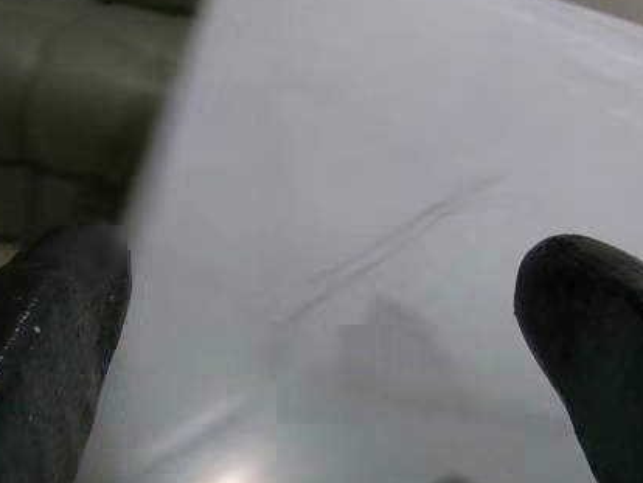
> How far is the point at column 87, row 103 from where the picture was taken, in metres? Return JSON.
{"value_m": 0.858}
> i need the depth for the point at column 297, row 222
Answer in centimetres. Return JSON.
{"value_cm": 18.2}
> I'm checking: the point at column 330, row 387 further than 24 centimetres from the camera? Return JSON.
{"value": false}
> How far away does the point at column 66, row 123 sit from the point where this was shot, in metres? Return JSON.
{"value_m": 0.861}
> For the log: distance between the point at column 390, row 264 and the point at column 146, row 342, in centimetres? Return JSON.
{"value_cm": 7.7}
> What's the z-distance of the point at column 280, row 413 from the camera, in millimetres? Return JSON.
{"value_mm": 124}
